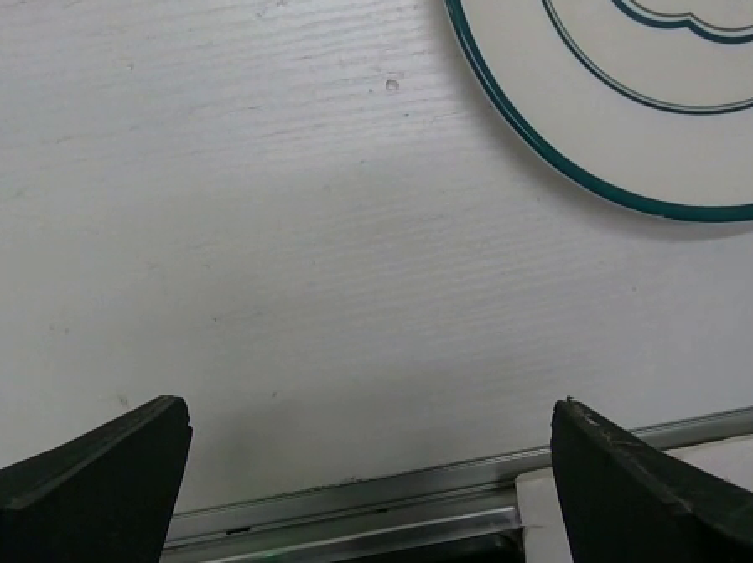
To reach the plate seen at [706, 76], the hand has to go right.
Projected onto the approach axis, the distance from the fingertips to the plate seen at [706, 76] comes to 4.7 inches.
